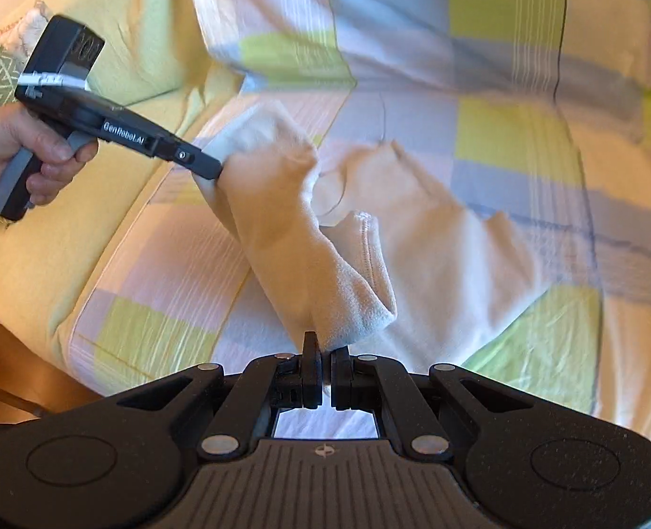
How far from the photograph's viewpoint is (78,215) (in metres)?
0.472

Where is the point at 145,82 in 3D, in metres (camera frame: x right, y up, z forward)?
(-0.414, 0.418, 0.662)

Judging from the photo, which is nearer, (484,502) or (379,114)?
(484,502)

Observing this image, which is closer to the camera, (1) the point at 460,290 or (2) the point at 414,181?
(1) the point at 460,290

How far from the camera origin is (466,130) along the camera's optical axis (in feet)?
1.338

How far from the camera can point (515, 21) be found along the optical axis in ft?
1.174

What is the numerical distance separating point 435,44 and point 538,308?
39.0cm

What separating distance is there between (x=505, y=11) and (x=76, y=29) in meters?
0.511

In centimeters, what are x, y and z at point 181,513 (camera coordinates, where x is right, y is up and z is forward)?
(-2.1, -3.6, 3.9)

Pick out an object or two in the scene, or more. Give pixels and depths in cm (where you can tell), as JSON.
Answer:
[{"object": "cream garment", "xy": [291, 224]}, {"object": "checked bed", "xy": [519, 82], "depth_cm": 42.9}]

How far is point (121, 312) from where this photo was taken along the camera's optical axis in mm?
338

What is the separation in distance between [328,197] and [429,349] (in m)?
0.192

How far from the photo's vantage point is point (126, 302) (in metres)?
0.343

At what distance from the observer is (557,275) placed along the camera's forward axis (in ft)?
0.903

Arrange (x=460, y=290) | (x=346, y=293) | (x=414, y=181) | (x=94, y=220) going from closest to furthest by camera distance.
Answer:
(x=346, y=293)
(x=460, y=290)
(x=414, y=181)
(x=94, y=220)

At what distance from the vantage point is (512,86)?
43.8 cm

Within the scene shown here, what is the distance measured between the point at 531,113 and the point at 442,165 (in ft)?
0.642

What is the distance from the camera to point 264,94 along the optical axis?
1.765 feet
